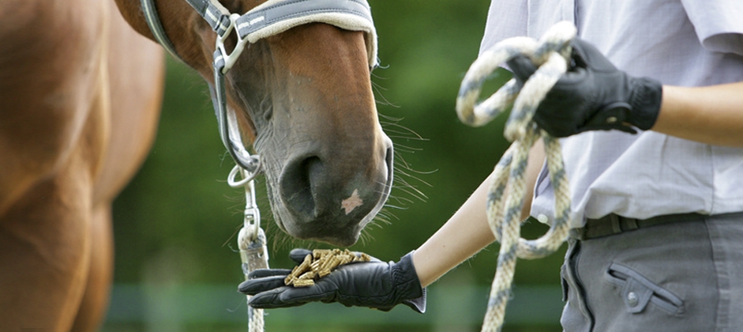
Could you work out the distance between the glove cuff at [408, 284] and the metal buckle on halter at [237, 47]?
0.33 m

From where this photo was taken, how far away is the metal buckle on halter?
1.35 m

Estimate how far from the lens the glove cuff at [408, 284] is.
1.42 m

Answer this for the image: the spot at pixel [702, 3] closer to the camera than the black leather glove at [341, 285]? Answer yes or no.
Yes

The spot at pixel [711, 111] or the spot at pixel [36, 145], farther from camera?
The spot at pixel [36, 145]

